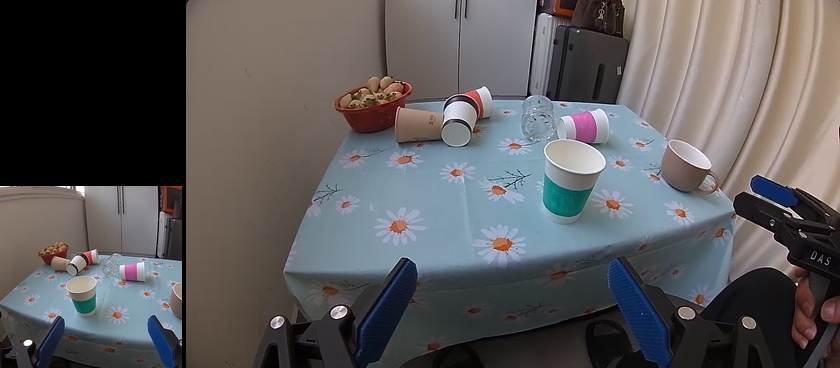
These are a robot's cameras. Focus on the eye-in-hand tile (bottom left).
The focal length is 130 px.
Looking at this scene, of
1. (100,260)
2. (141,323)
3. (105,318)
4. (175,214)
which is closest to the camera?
(141,323)

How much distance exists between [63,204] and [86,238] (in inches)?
30.26

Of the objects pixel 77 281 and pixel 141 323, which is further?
pixel 77 281

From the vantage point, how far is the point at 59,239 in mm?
1249

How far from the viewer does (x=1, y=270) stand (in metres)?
0.659

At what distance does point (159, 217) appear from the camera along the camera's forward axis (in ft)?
4.428

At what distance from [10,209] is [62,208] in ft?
2.241

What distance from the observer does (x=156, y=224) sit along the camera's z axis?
4.621ft

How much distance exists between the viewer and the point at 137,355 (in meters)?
0.264

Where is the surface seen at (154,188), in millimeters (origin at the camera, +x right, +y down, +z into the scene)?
(771, -1165, 1167)

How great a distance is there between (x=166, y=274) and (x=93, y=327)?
1.240 ft

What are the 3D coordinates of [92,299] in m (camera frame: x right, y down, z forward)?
(0.003, 0.054, 0.299)

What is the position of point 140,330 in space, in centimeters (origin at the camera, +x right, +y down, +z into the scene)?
(11.5, 12.5, 26.0)

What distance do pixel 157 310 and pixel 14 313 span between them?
0.477 m

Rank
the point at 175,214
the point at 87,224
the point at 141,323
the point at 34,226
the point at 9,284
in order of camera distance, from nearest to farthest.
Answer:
the point at 141,323
the point at 9,284
the point at 34,226
the point at 175,214
the point at 87,224

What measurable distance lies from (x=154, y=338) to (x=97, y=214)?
5.916 ft

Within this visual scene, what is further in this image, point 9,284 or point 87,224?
point 87,224

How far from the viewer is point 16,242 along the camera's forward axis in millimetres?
757

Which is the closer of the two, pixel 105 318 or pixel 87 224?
pixel 105 318

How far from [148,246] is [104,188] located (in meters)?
1.028

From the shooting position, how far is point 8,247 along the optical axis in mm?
696

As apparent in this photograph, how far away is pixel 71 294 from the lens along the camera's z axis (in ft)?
0.928

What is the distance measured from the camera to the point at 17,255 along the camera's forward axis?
780mm
